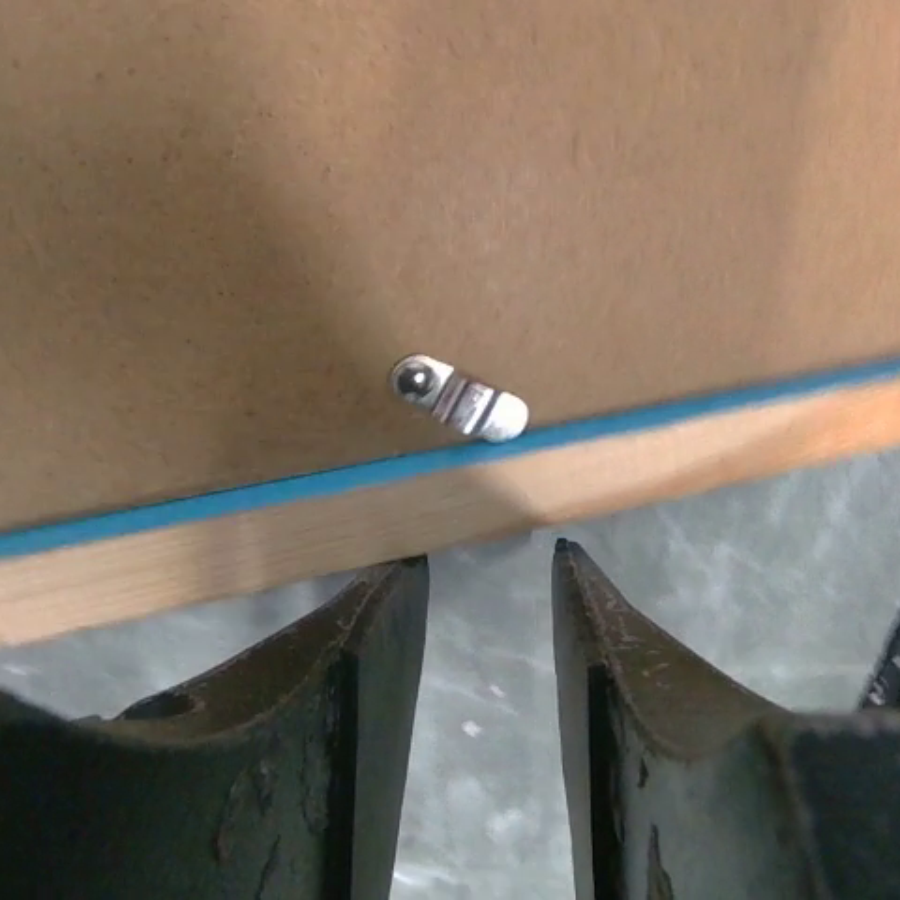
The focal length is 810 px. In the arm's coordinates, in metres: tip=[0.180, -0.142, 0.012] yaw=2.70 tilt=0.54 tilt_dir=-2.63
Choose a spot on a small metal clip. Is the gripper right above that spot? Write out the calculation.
Small metal clip: pixel (473, 407)
Where the gripper would land: (483, 545)
Gap right in the picture ~ 0.000 m
Gap up in the picture ~ 0.026 m
Picture right, in the arm's axes = (cos(yaw), sin(yaw)) = (cos(2.70), sin(2.70)) = (-0.904, 0.427)
Picture up, in the arm's axes = (-sin(yaw), cos(yaw)) = (-0.427, -0.904)
Move = gap right * picture right + gap up * picture up = 0.000 * (-0.904, 0.427) + 0.026 * (-0.427, -0.904) = (-0.011, -0.024) m
New position = tip + move = (0.180, -0.142) + (-0.011, -0.024) = (0.169, -0.166) m
Distance to move = sqrt((-0.011)**2 + (-0.024)**2) = 0.026 m
Lined up (within 0.02 m)? 0.026 >= 0.02, so no
